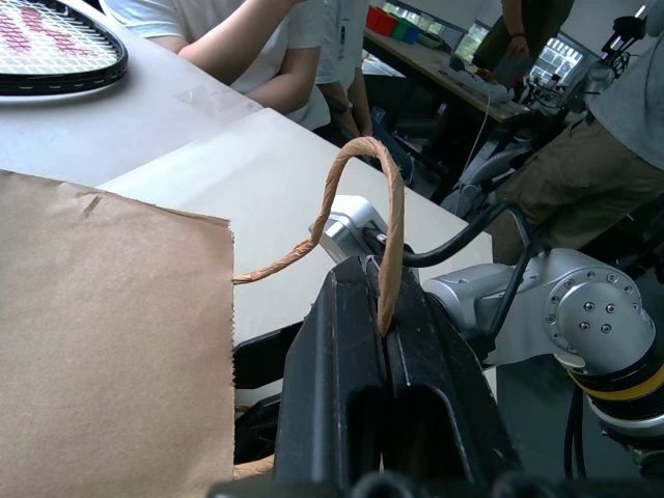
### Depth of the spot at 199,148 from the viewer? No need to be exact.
Depth: 17 inches.

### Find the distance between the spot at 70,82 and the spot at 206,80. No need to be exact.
Looks like 8 inches.

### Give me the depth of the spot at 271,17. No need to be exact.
25 inches or so.

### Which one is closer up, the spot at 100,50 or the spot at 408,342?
The spot at 408,342 sits closer.

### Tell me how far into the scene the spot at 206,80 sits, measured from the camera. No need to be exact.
22 inches, roughly.

